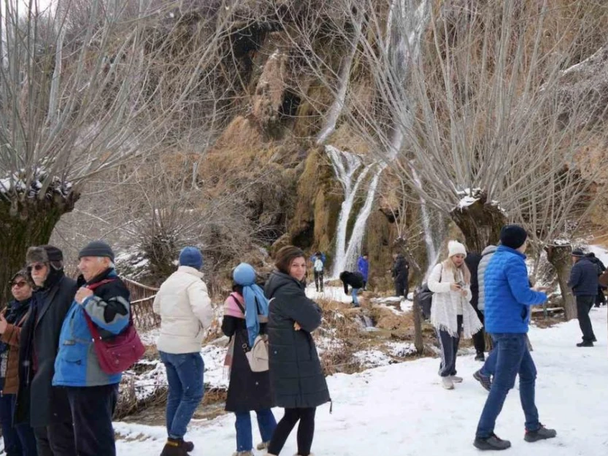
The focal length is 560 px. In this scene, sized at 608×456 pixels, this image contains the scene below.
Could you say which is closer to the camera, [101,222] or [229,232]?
[101,222]

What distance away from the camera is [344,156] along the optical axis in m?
27.4

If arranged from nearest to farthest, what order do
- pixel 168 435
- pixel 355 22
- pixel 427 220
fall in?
pixel 168 435, pixel 355 22, pixel 427 220

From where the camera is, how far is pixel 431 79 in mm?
9431

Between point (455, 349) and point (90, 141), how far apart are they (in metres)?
4.97

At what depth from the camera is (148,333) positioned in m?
14.8

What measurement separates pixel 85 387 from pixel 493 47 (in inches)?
349

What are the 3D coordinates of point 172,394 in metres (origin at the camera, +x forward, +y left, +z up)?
(4.75, 1.09, -1.39)

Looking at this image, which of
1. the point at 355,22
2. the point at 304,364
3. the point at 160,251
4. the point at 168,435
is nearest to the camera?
the point at 304,364

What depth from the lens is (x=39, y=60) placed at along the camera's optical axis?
21.6ft

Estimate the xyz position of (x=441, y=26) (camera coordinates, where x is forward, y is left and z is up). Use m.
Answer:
(11.85, -2.97, 4.33)

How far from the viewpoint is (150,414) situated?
28.1ft

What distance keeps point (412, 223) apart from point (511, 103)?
14038 millimetres

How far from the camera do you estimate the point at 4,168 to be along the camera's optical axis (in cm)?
620

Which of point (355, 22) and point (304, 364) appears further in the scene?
point (355, 22)

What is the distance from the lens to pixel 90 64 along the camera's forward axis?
7541 mm

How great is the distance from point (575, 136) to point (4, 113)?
32.6ft

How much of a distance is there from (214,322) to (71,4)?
309 inches

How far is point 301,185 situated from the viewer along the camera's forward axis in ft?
93.1

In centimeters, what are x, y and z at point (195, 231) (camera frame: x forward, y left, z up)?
(1876, 355, -12)

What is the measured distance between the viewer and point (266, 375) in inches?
176

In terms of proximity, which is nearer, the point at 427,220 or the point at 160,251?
the point at 160,251

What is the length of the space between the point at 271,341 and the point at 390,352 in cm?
771
